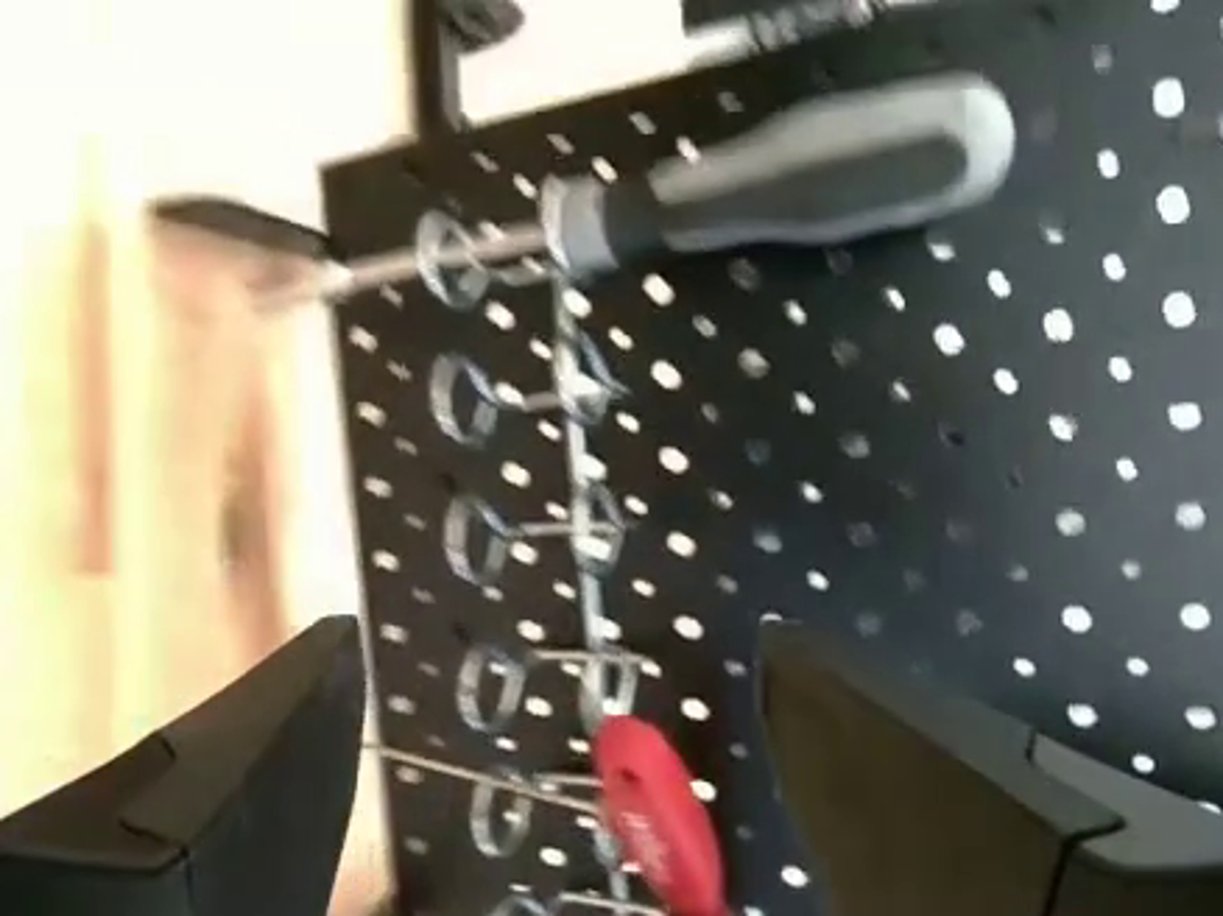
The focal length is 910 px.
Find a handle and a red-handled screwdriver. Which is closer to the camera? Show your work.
Handle: at (869, 163), depth ~ 19.6 cm
Red-handled screwdriver: at (657, 819), depth ~ 22.7 cm
Comparison: 19.6 < 22.7
Closer to the camera: handle
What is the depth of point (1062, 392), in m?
0.228
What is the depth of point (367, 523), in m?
0.323
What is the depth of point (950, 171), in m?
0.190
